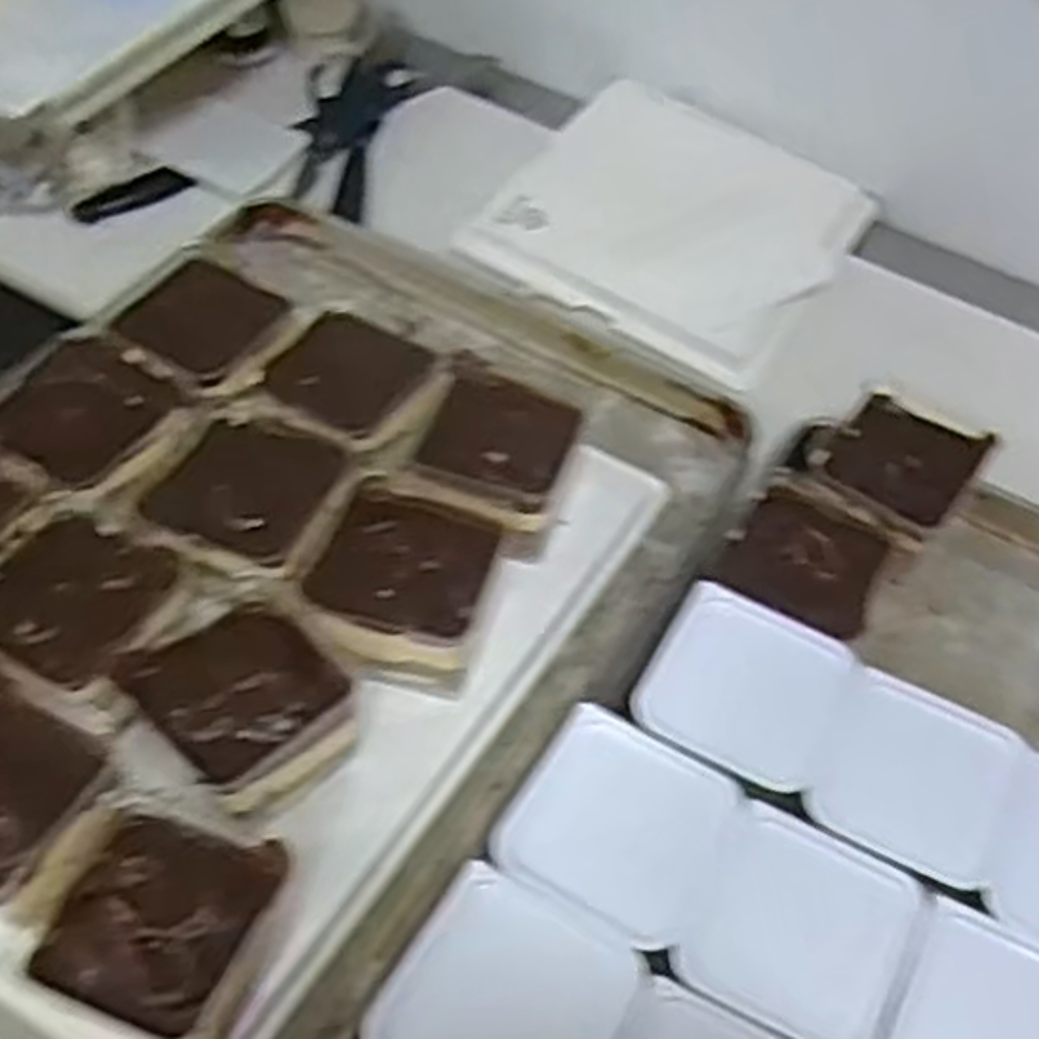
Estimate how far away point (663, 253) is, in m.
0.933
